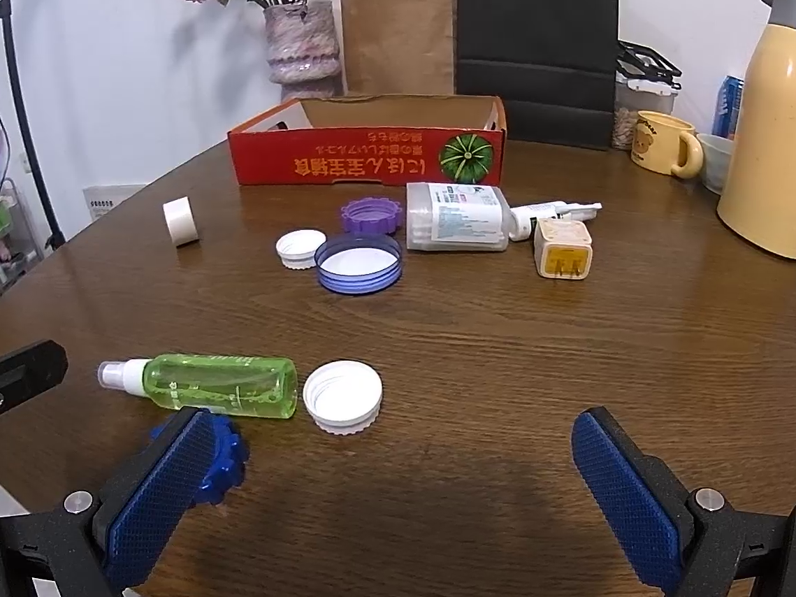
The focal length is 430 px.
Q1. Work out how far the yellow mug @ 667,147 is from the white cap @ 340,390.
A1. It comes to 21.7 inches.

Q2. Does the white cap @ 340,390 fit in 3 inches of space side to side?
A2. Yes

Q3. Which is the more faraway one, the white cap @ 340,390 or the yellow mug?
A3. The yellow mug is deeper.

